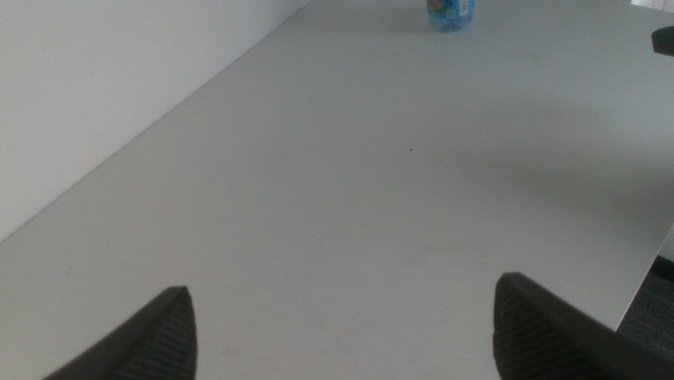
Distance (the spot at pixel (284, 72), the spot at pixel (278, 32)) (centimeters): 11.1
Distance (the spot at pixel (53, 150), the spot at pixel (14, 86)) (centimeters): 9.3
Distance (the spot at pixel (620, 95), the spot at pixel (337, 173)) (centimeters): 32.8
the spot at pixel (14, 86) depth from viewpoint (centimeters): 53.8
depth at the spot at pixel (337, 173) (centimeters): 56.7
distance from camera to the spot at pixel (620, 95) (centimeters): 55.6
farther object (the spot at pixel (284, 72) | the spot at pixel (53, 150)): spot at pixel (284, 72)
